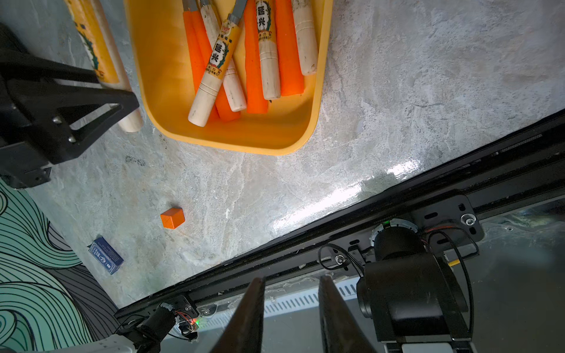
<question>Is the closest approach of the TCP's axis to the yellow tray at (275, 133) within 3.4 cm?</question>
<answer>yes</answer>
